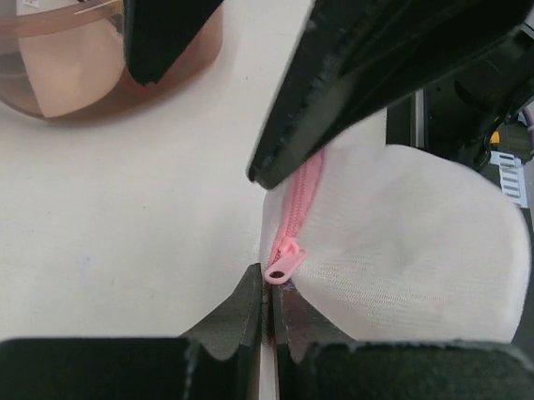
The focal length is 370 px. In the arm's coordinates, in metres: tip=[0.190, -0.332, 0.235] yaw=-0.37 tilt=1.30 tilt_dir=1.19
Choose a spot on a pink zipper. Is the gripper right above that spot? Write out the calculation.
Pink zipper: pixel (299, 202)
Where the gripper would land: (260, 342)
Error right in the image: about 0.013 m
Error up in the image: about 0.029 m
Image right, in the arm's axes = (cos(yaw), sin(yaw)) = (cos(-0.37), sin(-0.37)) = (0.932, -0.362)
Image up, in the arm's axes = (-sin(yaw), cos(yaw)) = (0.362, 0.932)
Move = error right * image right + error up * image up = 0.013 * (0.932, -0.362) + 0.029 * (0.362, 0.932) = (0.023, 0.022) m
Goal = tip + move = (0.190, -0.332) + (0.023, 0.022) = (0.213, -0.310) m
Distance to move = sqrt(0.023^2 + 0.022^2) = 0.032 m
Lined up (within 0.02 m)? 0.032 >= 0.02, so no
